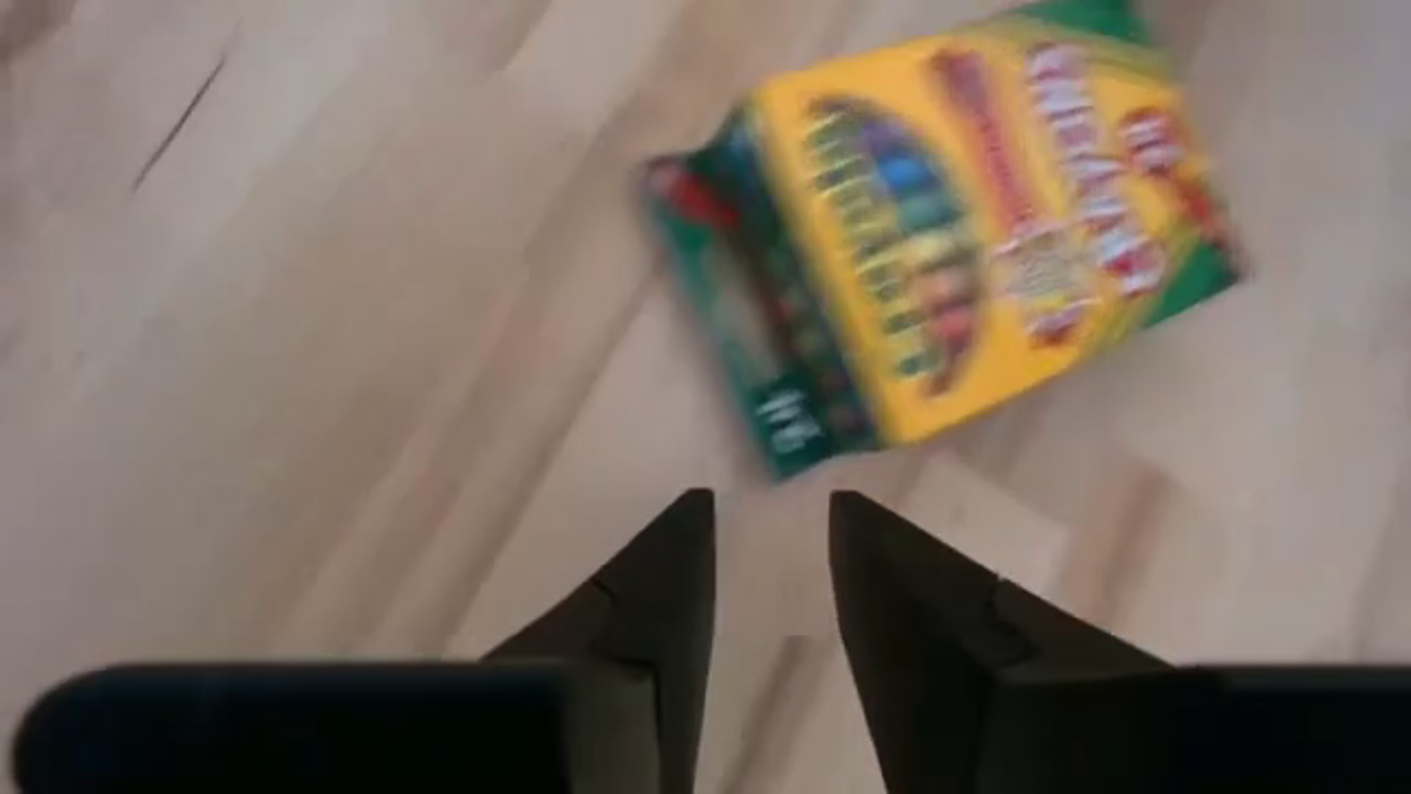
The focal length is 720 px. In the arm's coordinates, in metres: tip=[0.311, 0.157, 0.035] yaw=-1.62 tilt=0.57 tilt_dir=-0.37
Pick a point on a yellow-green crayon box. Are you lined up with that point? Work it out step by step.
Yellow-green crayon box: pixel (949, 232)
Going straight down, the gripper lands at: (718, 532)
Gap right in the picture ≈ 0.040 m
Gap up in the picture ≈ 0.058 m
Picture right, in the arm's axes = (cos(yaw), sin(yaw)) = (cos(-1.62), sin(-1.62)) = (-0.049, -0.999)
Picture up, in the arm's axes = (-sin(yaw), cos(yaw)) = (0.999, -0.049)
Move = gap right × picture right + gap up × picture up = 0.040 × (-0.049, -0.999) + 0.058 × (0.999, -0.049) = (0.056, -0.043) m
Target = tip + move = (0.311, 0.157) + (0.056, -0.043) = (0.367, 0.114) m
Length of the move = √(0.056² + (-0.043)²) = 0.071 m
Lined up (within 0.02 m)? 0.071 ≥ 0.02, so no
